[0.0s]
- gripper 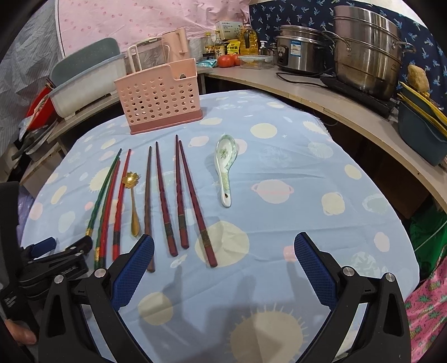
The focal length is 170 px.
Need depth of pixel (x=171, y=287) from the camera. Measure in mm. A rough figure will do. 136 mm
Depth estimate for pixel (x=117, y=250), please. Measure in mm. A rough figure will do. 160 mm
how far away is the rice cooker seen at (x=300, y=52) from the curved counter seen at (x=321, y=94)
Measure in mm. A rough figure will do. 334 mm
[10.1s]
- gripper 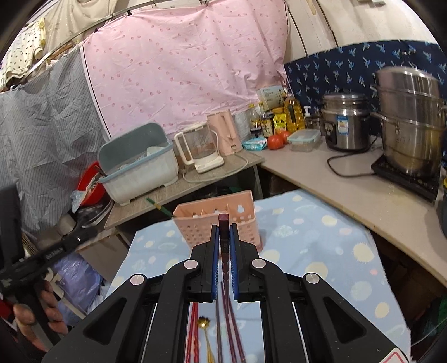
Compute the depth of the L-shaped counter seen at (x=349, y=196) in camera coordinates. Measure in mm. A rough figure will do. 411 mm
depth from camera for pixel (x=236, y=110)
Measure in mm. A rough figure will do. 1063 mm
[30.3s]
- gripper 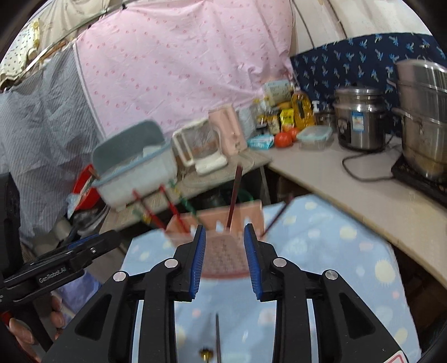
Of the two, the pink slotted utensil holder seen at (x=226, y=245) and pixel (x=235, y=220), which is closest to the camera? the pink slotted utensil holder seen at (x=226, y=245)
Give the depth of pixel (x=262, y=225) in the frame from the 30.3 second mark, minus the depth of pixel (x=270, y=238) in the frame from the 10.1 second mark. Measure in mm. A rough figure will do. -117 mm
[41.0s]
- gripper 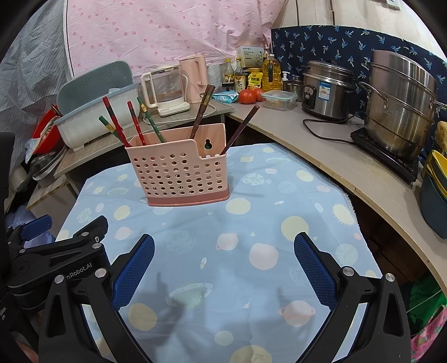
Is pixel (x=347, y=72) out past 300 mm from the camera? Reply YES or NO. YES
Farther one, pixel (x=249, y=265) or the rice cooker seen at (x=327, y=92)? the rice cooker seen at (x=327, y=92)
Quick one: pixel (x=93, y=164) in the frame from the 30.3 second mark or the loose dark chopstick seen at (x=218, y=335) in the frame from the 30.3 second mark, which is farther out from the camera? pixel (x=93, y=164) in the frame from the 30.3 second mark
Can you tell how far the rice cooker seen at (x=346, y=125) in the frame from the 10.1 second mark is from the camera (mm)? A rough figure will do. 550 mm
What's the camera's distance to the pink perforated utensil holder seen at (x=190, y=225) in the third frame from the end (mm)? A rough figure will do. 378 mm
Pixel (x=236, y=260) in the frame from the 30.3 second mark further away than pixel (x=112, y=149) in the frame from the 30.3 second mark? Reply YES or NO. NO
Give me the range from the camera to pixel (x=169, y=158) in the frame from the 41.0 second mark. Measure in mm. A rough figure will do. 286 mm
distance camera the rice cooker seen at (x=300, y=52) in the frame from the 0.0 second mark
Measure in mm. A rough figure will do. 535 mm
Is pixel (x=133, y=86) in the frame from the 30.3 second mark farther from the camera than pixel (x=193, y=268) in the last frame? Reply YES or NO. YES
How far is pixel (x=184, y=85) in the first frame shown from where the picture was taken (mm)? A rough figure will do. 313 mm
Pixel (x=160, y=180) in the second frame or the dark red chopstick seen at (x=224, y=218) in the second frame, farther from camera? pixel (x=160, y=180) in the second frame
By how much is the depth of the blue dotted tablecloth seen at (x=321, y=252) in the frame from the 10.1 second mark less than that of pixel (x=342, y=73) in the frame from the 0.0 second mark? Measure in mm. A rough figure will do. 62 mm
